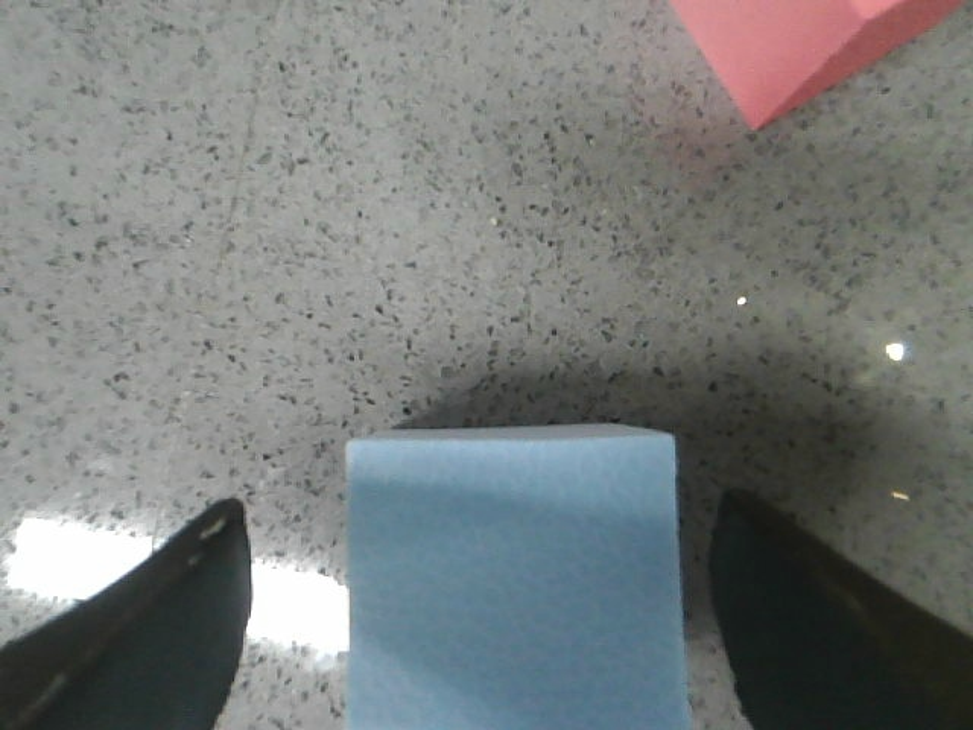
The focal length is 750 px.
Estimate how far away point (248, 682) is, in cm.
18.9
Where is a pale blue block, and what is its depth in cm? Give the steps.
Pixel: (514, 551)
Opposite edges: (348, 577), (678, 577)
Size in the image = 678 - 348 = 330 px
True size ≈ 5.9 cm
Distance = focal length · true size / size in the image = 750 · 5.9 / 330 = 13.4 cm
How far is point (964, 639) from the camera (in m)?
0.076
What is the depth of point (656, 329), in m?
0.199
